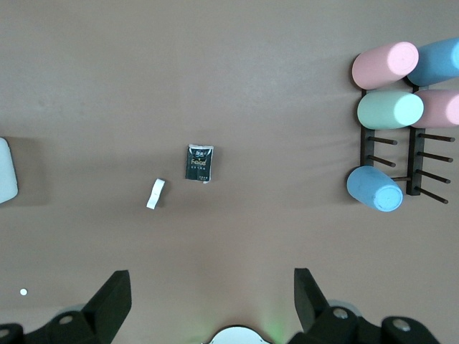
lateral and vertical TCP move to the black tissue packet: 52 mm to the left, 50 mm up.
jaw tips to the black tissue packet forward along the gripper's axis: 432 mm.
